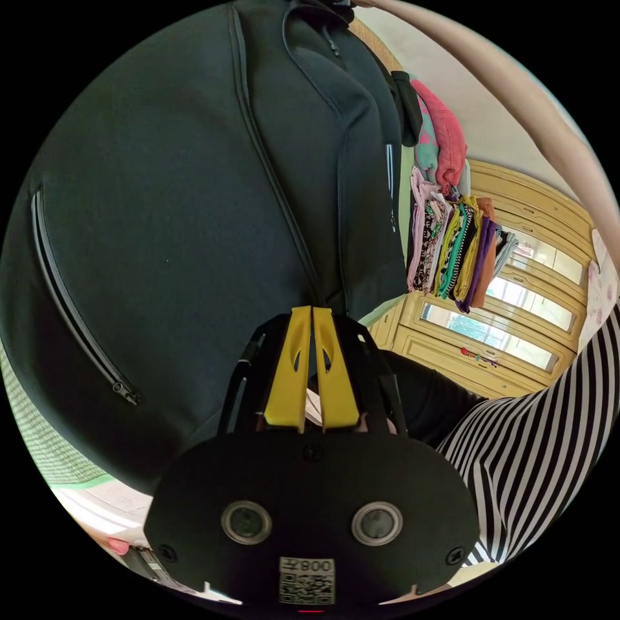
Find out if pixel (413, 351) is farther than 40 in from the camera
Yes
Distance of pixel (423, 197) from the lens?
~16.1 in
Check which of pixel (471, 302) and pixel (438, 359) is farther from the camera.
Pixel (438, 359)
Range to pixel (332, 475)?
~1.6 in
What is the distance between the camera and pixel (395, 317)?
~52.2 in
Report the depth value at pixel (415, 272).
~20.2 in
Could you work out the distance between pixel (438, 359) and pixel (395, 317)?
~19.1 in
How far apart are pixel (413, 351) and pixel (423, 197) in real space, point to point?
~47.1 in
